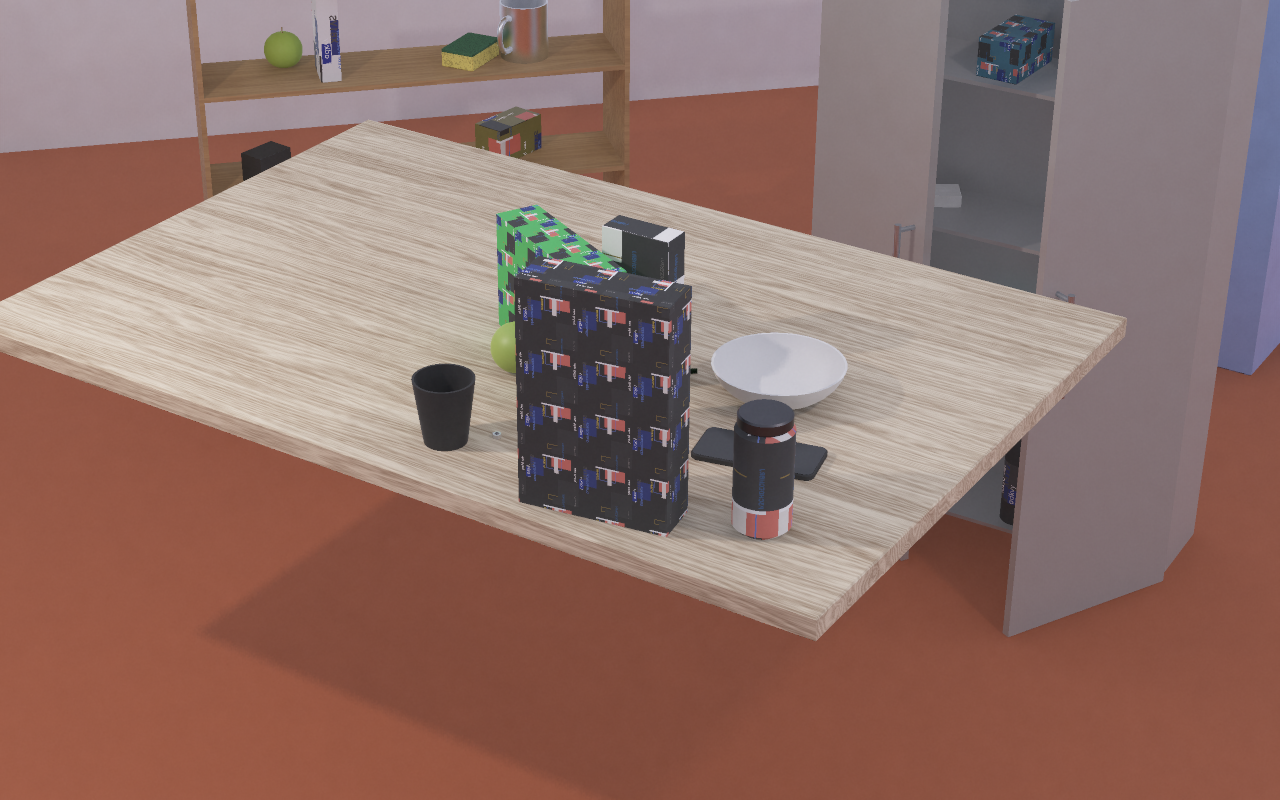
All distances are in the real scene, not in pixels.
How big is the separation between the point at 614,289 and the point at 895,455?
1.492 ft

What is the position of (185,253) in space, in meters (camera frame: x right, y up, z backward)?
(-0.626, 0.202, -3.191)

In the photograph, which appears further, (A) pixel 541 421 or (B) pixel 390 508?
(B) pixel 390 508

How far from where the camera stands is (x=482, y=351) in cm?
293.9

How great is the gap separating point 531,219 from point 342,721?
36.69 inches

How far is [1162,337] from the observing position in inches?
139.13

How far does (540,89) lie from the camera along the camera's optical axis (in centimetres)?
560.0

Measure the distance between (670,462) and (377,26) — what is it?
313.1 cm

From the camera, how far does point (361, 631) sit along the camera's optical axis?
365.0cm

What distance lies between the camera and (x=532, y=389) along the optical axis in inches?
99.86

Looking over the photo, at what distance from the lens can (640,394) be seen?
2480 mm

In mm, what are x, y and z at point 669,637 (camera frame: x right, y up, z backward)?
(46, -373, -3641)

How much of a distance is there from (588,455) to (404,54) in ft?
6.095

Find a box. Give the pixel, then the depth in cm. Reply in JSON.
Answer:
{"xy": [603, 394], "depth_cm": 250.0}

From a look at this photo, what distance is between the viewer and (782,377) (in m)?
2.874

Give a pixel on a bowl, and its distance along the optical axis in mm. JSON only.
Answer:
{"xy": [779, 368], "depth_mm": 2884}

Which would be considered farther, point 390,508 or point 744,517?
point 390,508

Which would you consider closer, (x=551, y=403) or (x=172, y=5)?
(x=551, y=403)

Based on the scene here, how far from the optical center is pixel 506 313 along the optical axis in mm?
2976
